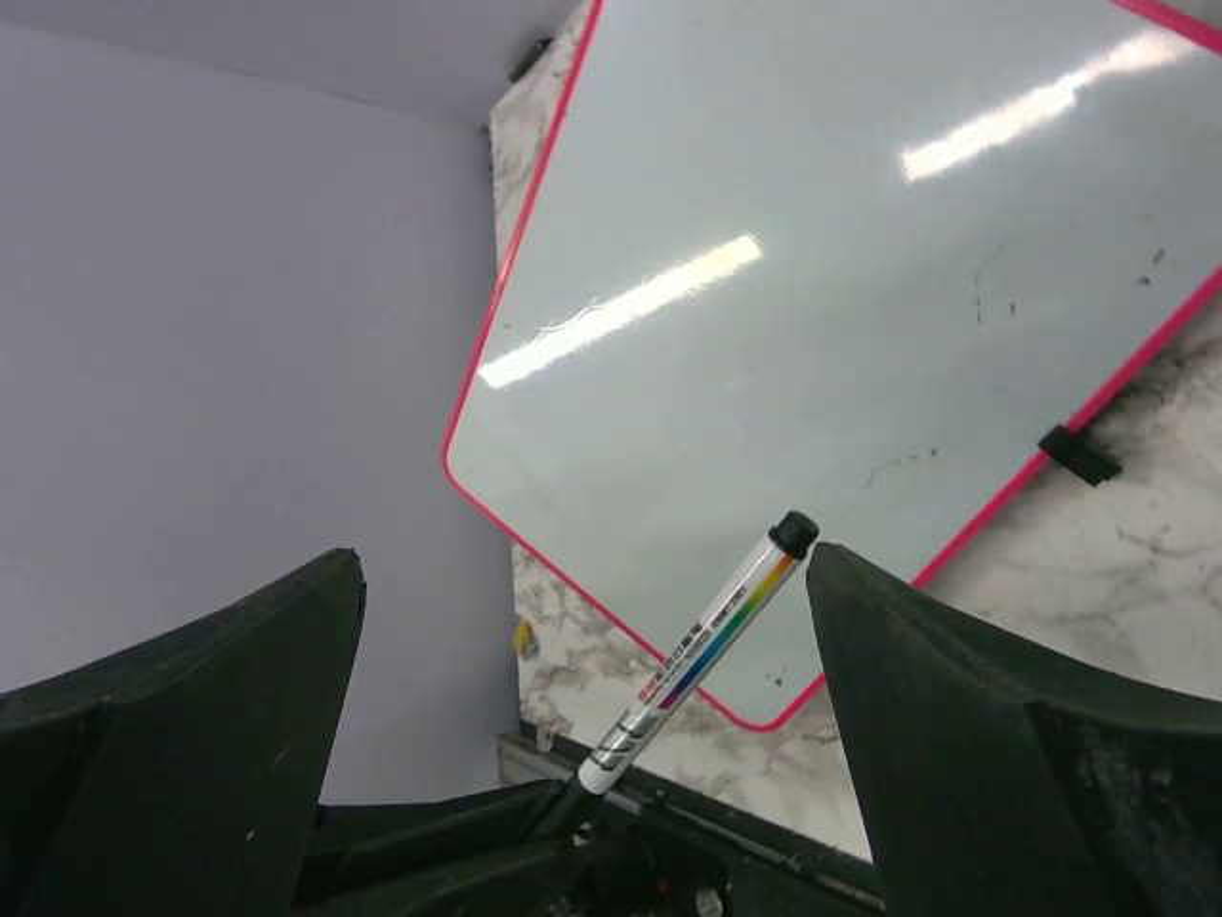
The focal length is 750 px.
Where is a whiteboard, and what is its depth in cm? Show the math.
Position in the image: (860, 287)
Endpoints: (493, 323), (1165, 323)
Size in the image = 1165 - 493 = 672 px
Real size ≈ 34.6 cm
Depth = focal length * real size / size in the image = 750 * 34.6 / 672 = 38.6 cm
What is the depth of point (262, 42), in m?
0.747
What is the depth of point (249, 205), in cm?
78.2
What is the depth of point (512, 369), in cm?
48.2
